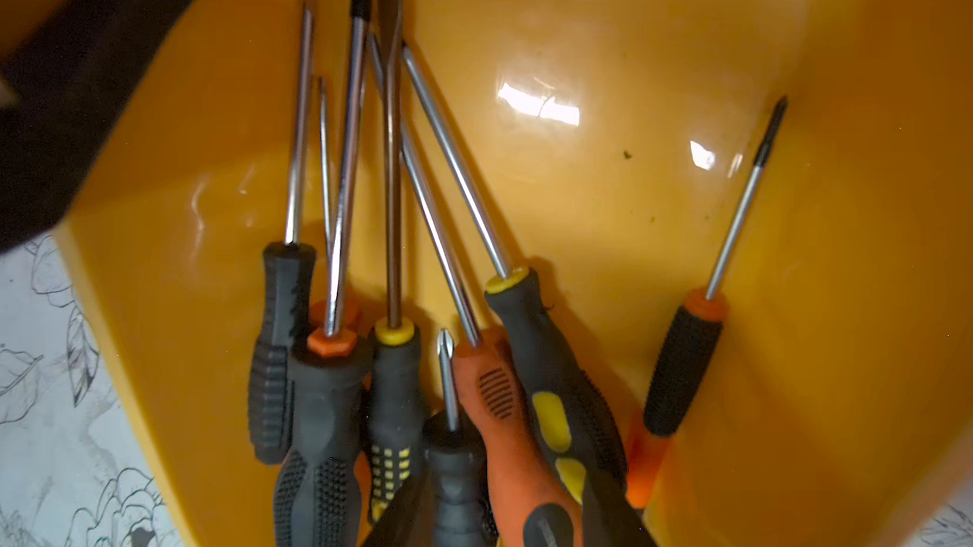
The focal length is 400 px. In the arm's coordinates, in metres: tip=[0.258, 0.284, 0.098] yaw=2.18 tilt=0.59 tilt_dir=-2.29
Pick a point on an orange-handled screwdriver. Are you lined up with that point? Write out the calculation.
Orange-handled screwdriver: at (516, 438)
Going straight down, the gripper lands at: (526, 449)
Offset right in the image ≈ -0.004 m
Offset up in the image ≈ 0.004 m
Image right, in the arm's axes = (cos(yaw), sin(yaw)) = (cos(2.18), sin(2.18)) = (-0.572, 0.820)
Image up, in the arm's axes = (-sin(yaw), cos(yaw)) = (-0.820, -0.572)
Move = offset right × image right + offset up × image up = -0.004 × (-0.572, 0.820) + 0.004 × (-0.820, -0.572) = (-0.001, -0.006) m
Goal = tip + move = (0.258, 0.284) + (-0.001, -0.006) = (0.257, 0.278) m
Distance to move = √((-0.001)² + (-0.006)²) = 0.006 m
Lined up (within 0.02 m)? 0.006 < 0.02, so yes
